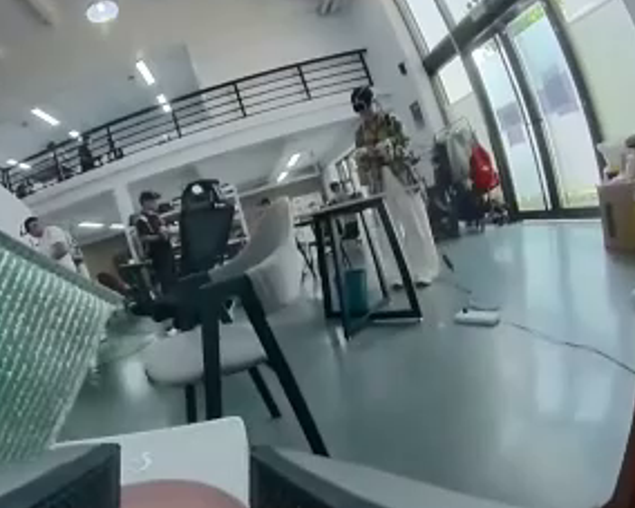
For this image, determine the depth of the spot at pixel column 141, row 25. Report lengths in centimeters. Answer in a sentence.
From the lens, the spot at pixel column 141, row 25 is about 477.5 cm away.
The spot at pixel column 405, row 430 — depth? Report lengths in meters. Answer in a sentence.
The range from the camera to the spot at pixel column 405, row 430 is 1.055 m.
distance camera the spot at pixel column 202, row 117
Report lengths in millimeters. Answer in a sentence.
The spot at pixel column 202, row 117 has a depth from the camera of 5582 mm.
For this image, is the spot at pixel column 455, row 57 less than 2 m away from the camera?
No.
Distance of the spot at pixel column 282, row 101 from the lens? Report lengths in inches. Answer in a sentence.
In this image, the depth of the spot at pixel column 282, row 101 is roughly 232.4 in.
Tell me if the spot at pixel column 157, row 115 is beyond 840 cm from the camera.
No.
